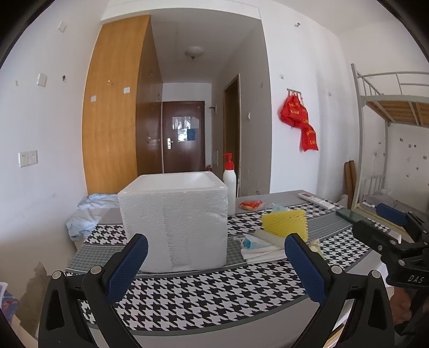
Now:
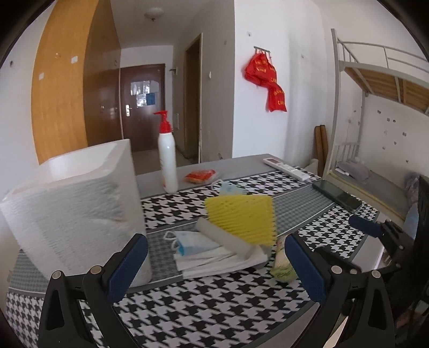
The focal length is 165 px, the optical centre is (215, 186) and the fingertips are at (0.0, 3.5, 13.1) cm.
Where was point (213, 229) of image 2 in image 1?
[267, 235]
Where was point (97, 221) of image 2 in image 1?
[212, 215]
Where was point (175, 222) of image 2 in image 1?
[236, 233]
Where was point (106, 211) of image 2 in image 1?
[219, 208]
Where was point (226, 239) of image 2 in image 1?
[276, 241]
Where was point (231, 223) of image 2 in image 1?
[280, 230]
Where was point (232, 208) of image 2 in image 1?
[280, 220]
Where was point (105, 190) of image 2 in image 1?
[223, 197]
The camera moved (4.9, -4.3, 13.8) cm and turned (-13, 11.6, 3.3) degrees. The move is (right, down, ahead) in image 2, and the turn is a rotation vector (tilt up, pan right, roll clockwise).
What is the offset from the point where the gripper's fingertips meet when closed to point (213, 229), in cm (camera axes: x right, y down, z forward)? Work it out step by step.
Match in image 1: (267, 235)
Lens distortion: too large to triangulate
Depth by eye ≈ 24.7 cm
Right of the camera ≈ -0.4 cm
Down from the camera ≈ 6.7 cm
Offset = (right, down, depth) − fingertips = (-0.4, 6.7, 24.7) − (0.0, 3.5, 13.1) = (-0.4, 3.2, 11.6) cm
Would the fingertips close on that exact spot? no
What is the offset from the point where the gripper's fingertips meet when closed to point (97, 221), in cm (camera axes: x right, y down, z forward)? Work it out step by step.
Match in image 1: (212, 215)
Lens distortion: too large to triangulate
Depth by eye ≈ 12.1 cm
Right of the camera ≈ -10.9 cm
Down from the camera ≈ 3.3 cm
Offset = (right, down, depth) − fingertips = (-10.9, 3.3, 12.1) − (0.0, 3.5, 13.1) = (-10.9, -0.2, -1.0) cm
Would the fingertips close on that exact spot? no
